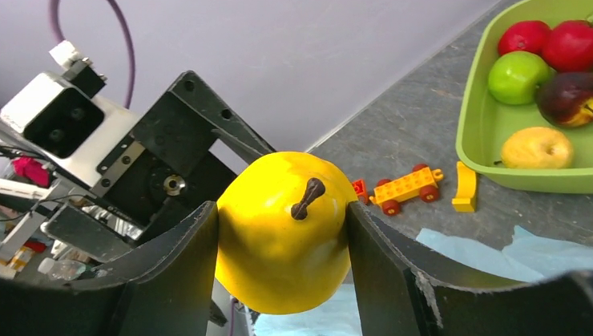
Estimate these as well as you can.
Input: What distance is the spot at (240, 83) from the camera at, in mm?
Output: It's about 746 mm away.
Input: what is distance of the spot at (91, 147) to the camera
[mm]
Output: Estimated at 227 mm.
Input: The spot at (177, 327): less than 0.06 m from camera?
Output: no
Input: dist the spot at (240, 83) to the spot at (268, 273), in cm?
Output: Just about 65.7 cm.
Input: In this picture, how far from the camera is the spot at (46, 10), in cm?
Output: It's about 57.6 cm away.
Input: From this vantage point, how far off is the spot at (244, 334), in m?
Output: That's 0.601 m.
